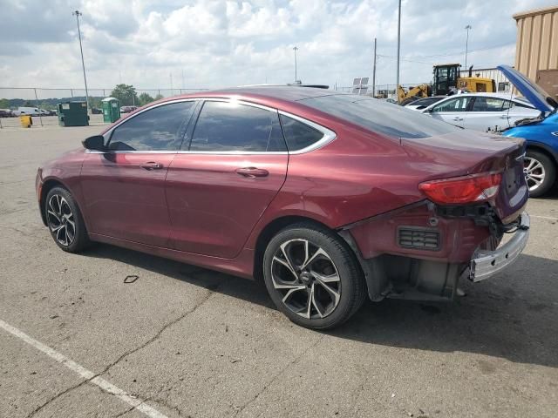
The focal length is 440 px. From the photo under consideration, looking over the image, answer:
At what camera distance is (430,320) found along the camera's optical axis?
322 cm

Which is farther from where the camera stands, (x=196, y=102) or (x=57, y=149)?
(x=57, y=149)

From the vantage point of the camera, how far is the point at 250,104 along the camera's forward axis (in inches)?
134

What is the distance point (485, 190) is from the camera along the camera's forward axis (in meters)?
2.56

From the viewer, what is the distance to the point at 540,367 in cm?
263

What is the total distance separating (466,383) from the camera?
8.25 ft

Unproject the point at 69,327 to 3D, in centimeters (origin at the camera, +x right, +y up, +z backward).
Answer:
(-154, -88, -327)

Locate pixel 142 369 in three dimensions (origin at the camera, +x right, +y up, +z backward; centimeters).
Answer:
(-85, -100, -275)

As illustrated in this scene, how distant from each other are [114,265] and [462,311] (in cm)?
325

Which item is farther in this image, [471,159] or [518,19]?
[518,19]

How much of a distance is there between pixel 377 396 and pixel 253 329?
41.4 inches

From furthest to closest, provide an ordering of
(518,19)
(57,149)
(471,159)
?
(57,149)
(518,19)
(471,159)

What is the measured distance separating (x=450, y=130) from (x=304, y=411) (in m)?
2.35

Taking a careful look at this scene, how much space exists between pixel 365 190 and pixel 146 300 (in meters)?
2.09

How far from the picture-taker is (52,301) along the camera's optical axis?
3.70m

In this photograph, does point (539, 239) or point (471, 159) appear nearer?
point (471, 159)

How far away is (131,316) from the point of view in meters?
3.43

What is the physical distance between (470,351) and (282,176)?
1.66 m

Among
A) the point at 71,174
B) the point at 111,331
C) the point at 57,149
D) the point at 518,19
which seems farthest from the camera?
the point at 57,149

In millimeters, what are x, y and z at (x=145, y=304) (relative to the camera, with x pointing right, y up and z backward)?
(-1093, -780, -3623)

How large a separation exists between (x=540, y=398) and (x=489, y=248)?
0.86 m

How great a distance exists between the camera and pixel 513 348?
283 cm

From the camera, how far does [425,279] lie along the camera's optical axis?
2.82 metres
